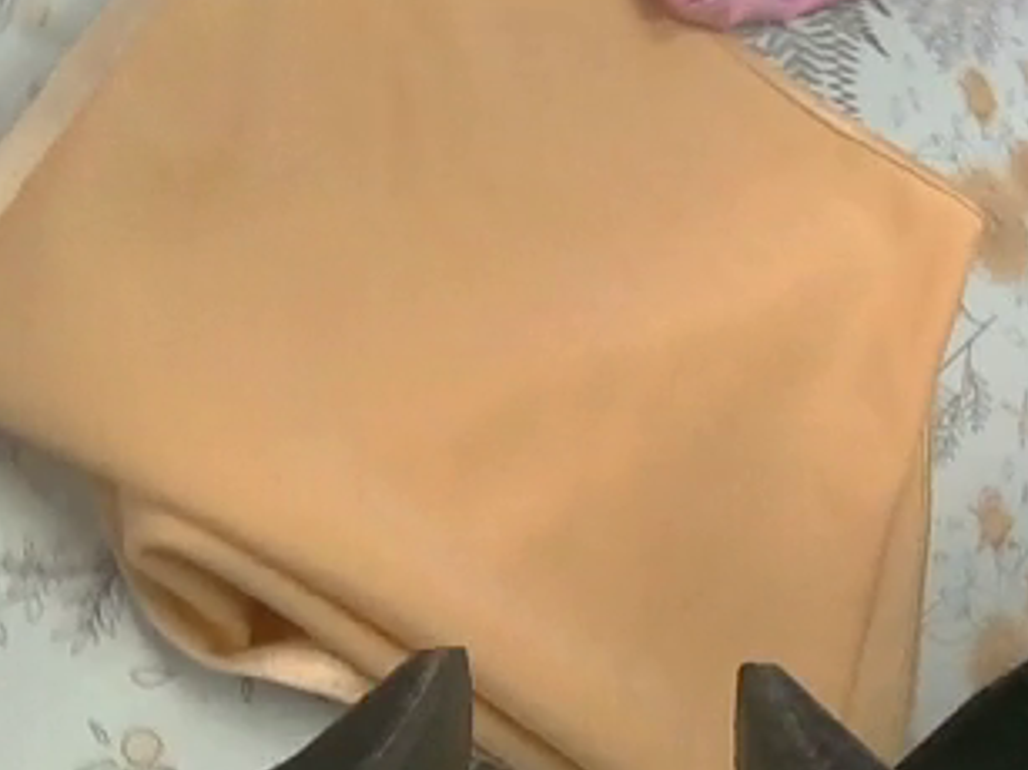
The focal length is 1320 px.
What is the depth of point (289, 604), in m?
0.25
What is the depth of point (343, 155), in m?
0.32
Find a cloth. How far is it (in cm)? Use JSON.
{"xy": [453, 306], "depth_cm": 32.6}
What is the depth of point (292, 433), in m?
0.27
